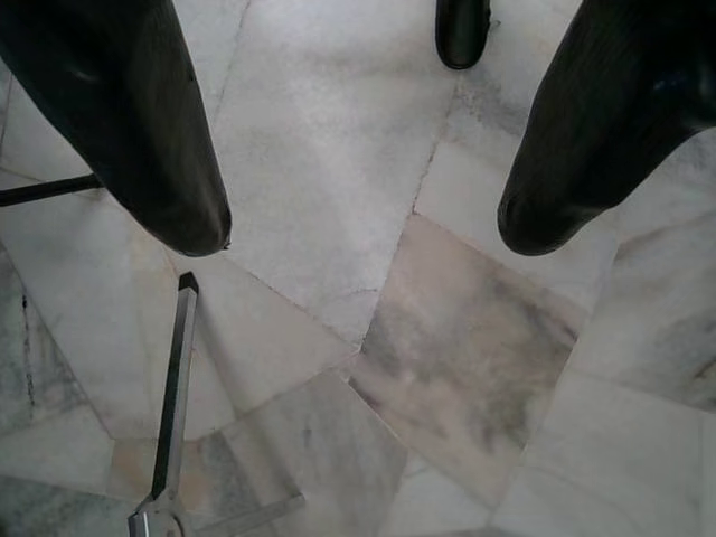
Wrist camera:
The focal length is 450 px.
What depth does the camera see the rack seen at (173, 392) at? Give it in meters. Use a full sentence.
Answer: The rack seen at (173, 392) lies at roughly 0.523 m from the camera.
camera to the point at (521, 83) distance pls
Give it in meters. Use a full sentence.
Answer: Measured from the camera, the point at (521, 83) is 0.618 m away.
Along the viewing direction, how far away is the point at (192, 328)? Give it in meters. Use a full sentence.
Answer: The estimated depth of the point at (192, 328) from the camera is 0.633 m.
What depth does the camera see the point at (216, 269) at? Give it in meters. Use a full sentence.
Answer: The range from the camera to the point at (216, 269) is 0.698 m.
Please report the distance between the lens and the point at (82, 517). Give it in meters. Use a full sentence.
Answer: The z-distance from the camera to the point at (82, 517) is 0.805 m.
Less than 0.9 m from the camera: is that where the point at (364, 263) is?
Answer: yes
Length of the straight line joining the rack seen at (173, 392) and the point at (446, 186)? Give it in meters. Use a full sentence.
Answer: Measured in 3D, the distance from the rack seen at (173, 392) to the point at (446, 186) is 0.456 m.
